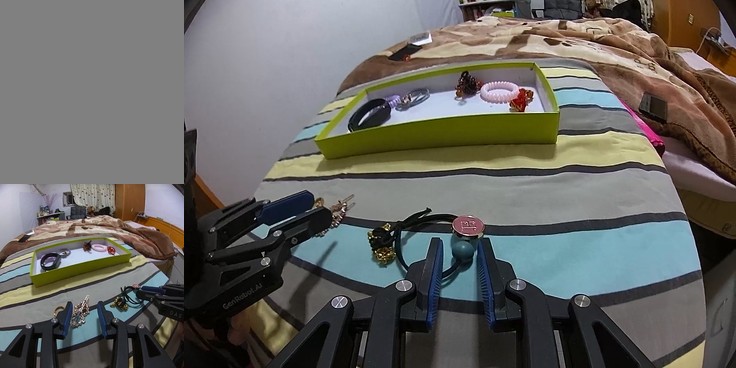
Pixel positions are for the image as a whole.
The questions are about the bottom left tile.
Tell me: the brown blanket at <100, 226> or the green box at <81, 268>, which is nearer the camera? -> the green box
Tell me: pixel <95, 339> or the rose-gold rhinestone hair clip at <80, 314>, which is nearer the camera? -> pixel <95, 339>
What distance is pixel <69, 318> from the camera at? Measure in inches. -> approx. 3.4 inches
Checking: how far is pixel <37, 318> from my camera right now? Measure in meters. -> approx. 0.113 meters
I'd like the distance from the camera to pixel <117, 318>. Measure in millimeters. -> approx. 129 millimeters
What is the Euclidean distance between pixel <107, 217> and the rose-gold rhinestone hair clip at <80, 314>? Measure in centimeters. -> approx. 154.2 centimeters
